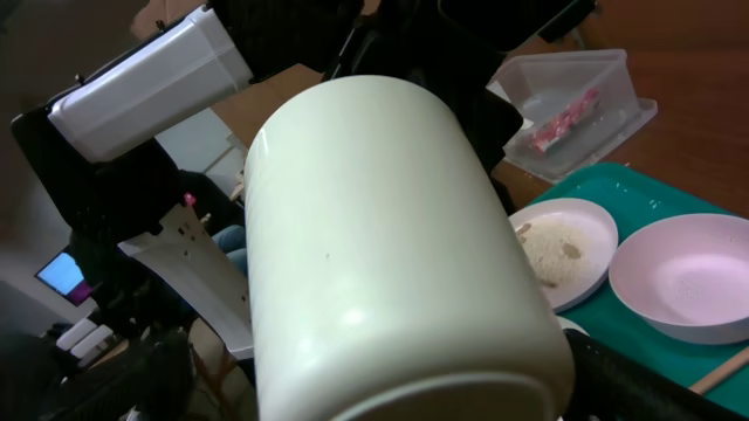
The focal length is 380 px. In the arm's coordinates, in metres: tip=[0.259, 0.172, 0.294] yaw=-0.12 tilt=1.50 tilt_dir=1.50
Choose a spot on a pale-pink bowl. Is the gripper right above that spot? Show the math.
Pale-pink bowl: at (680, 263)
Going straight down, the gripper lands at: (370, 348)
Error right in the picture ~ 0.156 m
Error up in the picture ~ 0.223 m
Picture right, in the arm's axes = (cos(yaw), sin(yaw)) = (cos(-0.12), sin(-0.12)) = (0.993, -0.120)
Picture up, in the arm's axes = (-sin(yaw), cos(yaw)) = (0.120, 0.993)
Move = error right * picture right + error up * picture up = 0.156 * (0.993, -0.120) + 0.223 * (0.120, 0.993) = (0.182, 0.203) m
New position = tip + move = (0.259, 0.172) + (0.182, 0.203) = (0.441, 0.375) m
Distance to move = sqrt(0.182**2 + 0.203**2) = 0.273 m
Lined up (within 0.02 m)? 0.273 >= 0.02, so no
